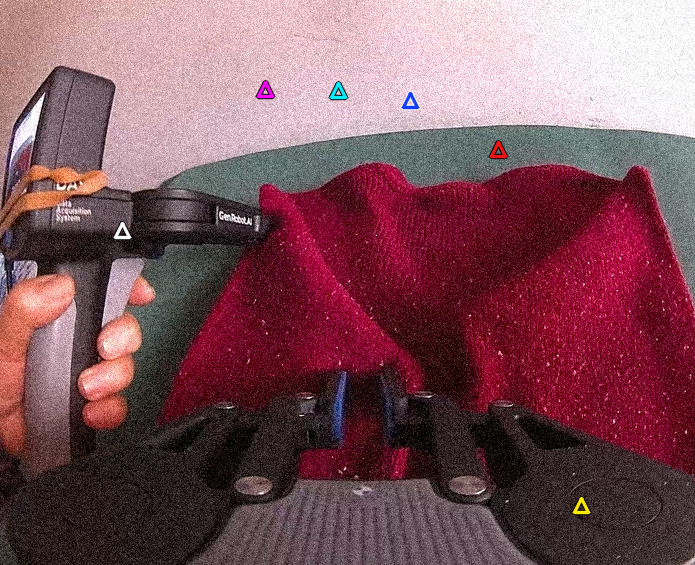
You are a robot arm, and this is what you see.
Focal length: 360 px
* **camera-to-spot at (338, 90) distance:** 37.7 centimeters
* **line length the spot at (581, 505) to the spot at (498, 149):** 32.8 centimeters
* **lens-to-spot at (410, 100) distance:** 36.8 centimeters
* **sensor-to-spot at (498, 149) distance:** 30.8 centimeters
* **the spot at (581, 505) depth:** 4.3 centimeters
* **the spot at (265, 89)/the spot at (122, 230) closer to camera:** The spot at (122, 230)
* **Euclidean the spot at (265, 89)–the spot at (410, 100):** 17.3 centimeters
